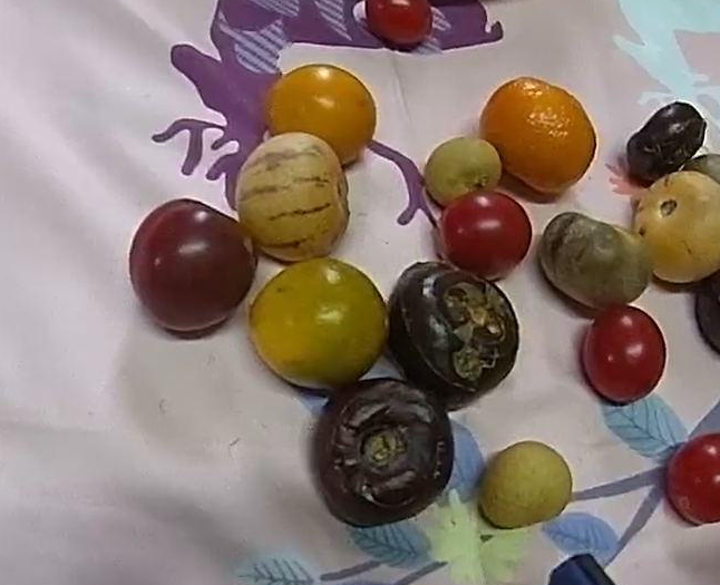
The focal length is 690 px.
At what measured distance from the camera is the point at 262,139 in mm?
260

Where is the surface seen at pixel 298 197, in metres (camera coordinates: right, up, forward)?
(-0.019, 0.029, 0.210)

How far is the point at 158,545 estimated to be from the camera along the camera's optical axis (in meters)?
0.181

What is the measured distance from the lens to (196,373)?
0.689 feet

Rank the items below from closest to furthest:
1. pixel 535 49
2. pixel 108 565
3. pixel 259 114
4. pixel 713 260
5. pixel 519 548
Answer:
pixel 108 565
pixel 519 548
pixel 713 260
pixel 259 114
pixel 535 49

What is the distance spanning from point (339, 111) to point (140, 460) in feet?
0.447

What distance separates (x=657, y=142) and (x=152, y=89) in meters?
0.209

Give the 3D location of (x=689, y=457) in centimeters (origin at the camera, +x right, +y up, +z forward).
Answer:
(11.3, -5.2, 20.9)

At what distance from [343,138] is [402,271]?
0.177 ft

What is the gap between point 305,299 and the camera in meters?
0.194

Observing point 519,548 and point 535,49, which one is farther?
point 535,49

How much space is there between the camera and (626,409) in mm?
232

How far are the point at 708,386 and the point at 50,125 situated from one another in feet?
0.915

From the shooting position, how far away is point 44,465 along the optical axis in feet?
0.610

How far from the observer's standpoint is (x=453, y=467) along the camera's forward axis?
0.689 feet

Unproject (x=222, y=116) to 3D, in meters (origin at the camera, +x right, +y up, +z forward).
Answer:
(-0.053, 0.071, 0.263)

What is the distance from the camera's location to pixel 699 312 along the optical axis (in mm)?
253

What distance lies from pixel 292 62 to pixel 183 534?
0.197 meters

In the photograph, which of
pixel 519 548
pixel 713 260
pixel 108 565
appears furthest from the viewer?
pixel 713 260

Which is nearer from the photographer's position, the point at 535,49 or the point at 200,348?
the point at 200,348

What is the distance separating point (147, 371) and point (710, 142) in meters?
0.288

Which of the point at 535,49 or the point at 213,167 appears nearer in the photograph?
the point at 213,167

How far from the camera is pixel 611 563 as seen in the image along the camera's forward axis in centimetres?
20.1
